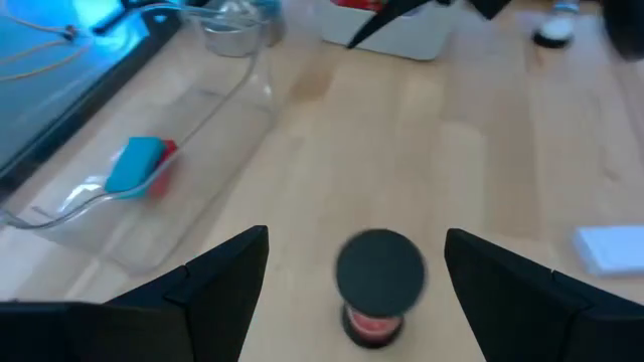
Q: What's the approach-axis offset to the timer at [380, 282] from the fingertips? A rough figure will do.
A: 4 centimeters or so.
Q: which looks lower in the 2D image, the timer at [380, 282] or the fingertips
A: In the 2D image, the timer at [380, 282] appears lower than the fingertips.
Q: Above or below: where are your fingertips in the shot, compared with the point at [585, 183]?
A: The fingertips appear below the point at [585, 183] in the shot.
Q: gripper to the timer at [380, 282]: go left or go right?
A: Easy: right.
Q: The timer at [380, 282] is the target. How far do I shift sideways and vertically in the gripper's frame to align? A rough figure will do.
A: Shift 2 centimeters right and 4 centimeters down.
